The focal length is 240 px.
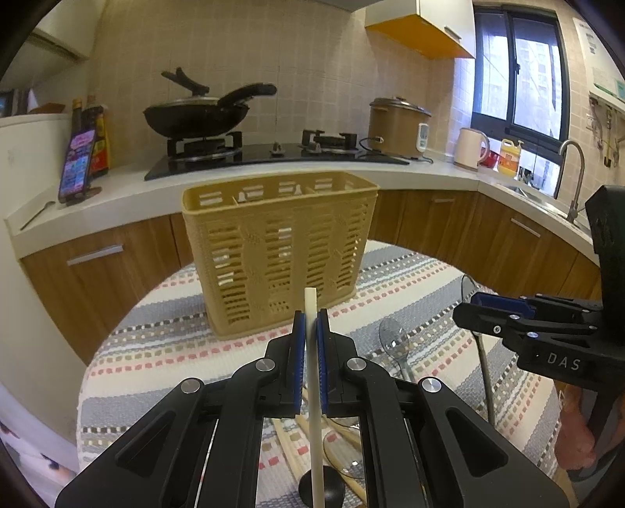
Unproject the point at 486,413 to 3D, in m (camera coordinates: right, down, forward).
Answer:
(0.178, 0.157, 0.158)

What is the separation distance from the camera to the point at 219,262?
18.2 centimetres

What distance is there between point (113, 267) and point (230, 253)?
0.357 metres

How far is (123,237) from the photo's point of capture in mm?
332

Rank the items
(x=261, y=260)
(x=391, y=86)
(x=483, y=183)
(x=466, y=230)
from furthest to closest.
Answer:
(x=391, y=86) > (x=466, y=230) > (x=483, y=183) > (x=261, y=260)

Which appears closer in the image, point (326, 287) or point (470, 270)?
point (326, 287)

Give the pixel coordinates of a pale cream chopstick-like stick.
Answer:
(313, 375)

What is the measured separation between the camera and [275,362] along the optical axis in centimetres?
8.1

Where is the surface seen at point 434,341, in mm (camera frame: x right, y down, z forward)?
(145, 97, 245)

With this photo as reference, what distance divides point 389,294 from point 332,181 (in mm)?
165

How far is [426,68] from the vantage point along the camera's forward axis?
3.288ft

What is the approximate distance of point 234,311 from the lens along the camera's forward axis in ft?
0.720

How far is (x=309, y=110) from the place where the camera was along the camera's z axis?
0.916 m

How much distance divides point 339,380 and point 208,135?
64.0 centimetres

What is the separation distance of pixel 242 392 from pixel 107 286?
48.9cm

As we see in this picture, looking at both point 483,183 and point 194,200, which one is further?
point 483,183

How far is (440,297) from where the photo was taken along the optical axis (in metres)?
0.310

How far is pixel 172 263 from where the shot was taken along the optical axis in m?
0.414
